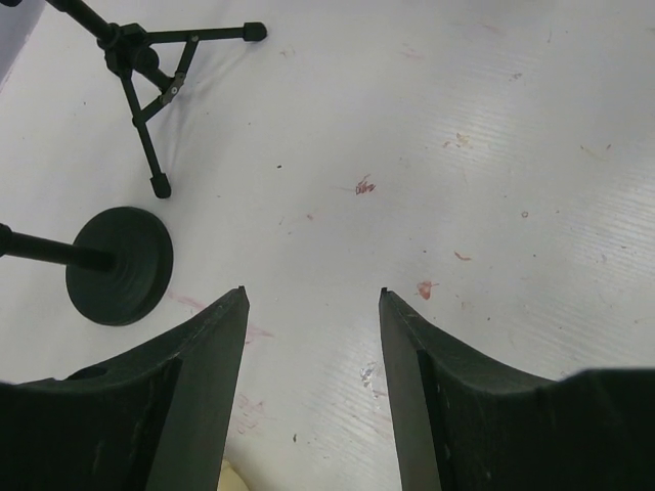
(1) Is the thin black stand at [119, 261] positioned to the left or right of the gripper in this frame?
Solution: left
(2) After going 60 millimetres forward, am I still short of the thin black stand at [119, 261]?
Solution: yes
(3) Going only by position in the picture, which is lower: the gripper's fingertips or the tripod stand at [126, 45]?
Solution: the gripper's fingertips
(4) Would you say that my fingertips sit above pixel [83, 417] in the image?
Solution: yes
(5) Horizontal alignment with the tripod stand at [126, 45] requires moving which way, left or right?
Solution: left
